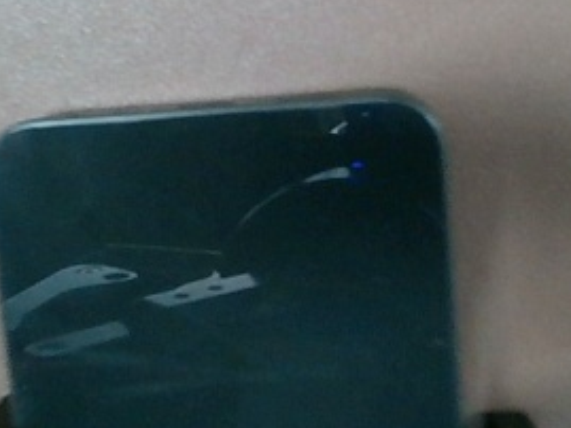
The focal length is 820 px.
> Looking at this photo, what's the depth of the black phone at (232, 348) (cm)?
Its depth is about 13 cm.
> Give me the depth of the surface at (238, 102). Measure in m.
0.13 m.
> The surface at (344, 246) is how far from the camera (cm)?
About 13 cm from the camera.
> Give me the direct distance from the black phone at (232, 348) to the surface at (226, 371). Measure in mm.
Somewhere around 4 mm.
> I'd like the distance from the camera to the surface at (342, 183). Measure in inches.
Roughly 5 in from the viewpoint.
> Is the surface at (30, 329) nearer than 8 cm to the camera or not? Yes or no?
No.
